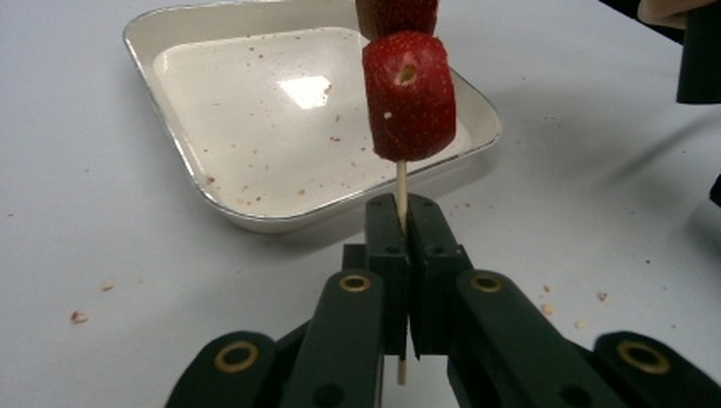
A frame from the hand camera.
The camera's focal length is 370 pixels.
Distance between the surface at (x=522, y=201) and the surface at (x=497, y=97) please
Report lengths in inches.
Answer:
3.5 in
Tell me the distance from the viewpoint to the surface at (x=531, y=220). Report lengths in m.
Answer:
0.172 m
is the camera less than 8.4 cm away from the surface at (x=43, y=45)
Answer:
no
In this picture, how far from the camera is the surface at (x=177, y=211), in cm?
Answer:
13.9 cm
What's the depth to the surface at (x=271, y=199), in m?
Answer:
0.147 m
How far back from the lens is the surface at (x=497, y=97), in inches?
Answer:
9.3 in
